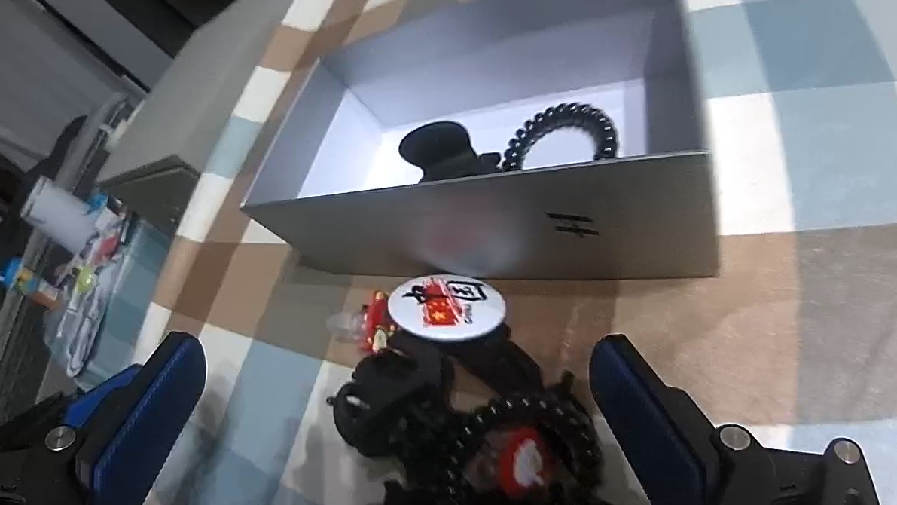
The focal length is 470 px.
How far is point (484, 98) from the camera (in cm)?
22.8
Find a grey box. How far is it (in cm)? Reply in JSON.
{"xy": [599, 32], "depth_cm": 17.1}
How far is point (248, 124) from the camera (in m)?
0.417
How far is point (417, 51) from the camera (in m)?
0.216
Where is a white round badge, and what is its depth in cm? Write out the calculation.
Pixel: (435, 307)
Endpoints: (388, 307), (504, 307)
Apparent size = 504 - 388 = 116 px
True size ≈ 4.2 cm
Depth = focal length × true size / apparent size = 470 × 4.2 / 116 = 17.0 cm
